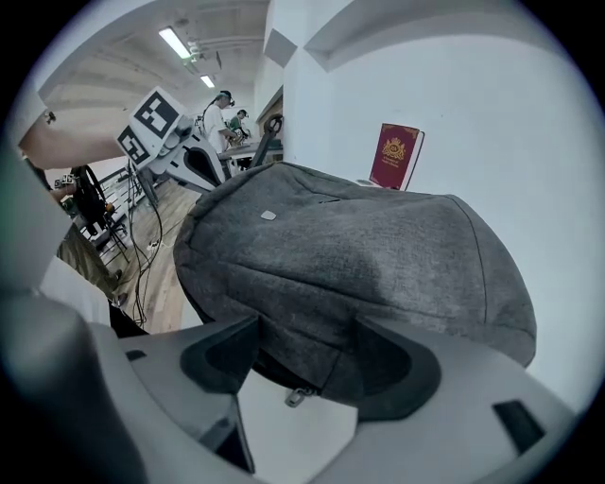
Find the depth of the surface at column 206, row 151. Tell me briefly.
Estimated at 19.4 cm.

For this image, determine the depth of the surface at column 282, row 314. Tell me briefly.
Somewhere near 9.9 cm.

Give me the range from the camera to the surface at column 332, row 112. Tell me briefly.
I'd say 66.7 cm.

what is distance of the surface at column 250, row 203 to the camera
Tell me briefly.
Maybe 17.8 cm.

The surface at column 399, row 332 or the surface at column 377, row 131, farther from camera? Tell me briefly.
The surface at column 377, row 131 sits farther back.

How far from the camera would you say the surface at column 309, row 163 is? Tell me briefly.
Close to 94.8 cm.

